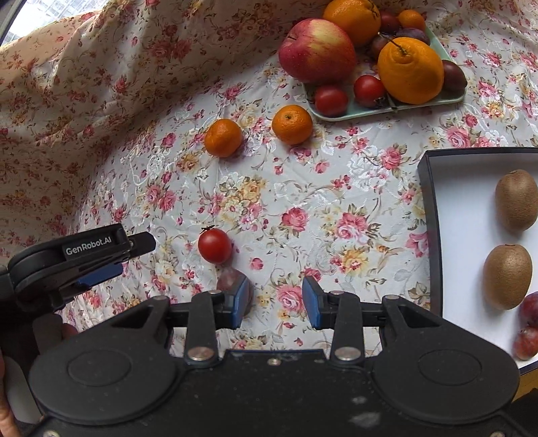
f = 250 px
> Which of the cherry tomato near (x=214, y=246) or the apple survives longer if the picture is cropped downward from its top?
the cherry tomato
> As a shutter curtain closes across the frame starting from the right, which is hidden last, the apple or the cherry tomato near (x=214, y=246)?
the cherry tomato
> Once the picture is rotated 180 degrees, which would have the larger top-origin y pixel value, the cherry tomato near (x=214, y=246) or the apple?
the apple
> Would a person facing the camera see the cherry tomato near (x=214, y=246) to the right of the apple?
yes
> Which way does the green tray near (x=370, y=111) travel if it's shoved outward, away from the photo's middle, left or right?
right
